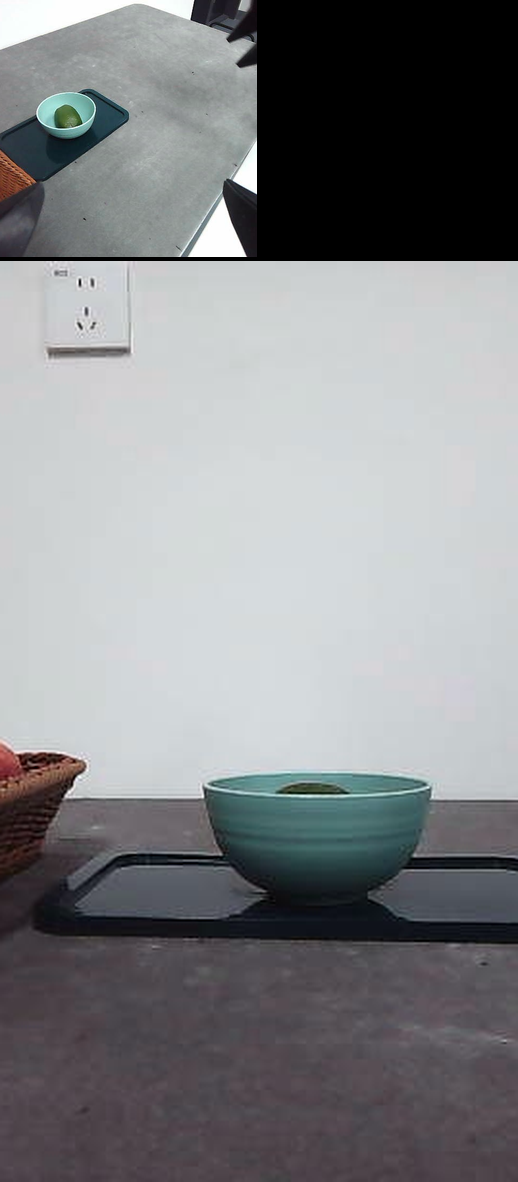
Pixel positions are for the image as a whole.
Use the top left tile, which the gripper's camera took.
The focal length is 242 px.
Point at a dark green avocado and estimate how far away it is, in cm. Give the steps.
Position in the image: (67, 115)
Edge pixels: (54, 118), (78, 114)
Size in the image = √((78 - 54)² + (118 - 114)²) = 24 px
Physical size ≈ 5.2 cm
Distance = focal length × physical size / size in the image = 242 × 5.2 / 24 = 52.4 cm
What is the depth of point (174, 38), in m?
0.940
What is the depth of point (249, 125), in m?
0.608
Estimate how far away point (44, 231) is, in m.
0.395
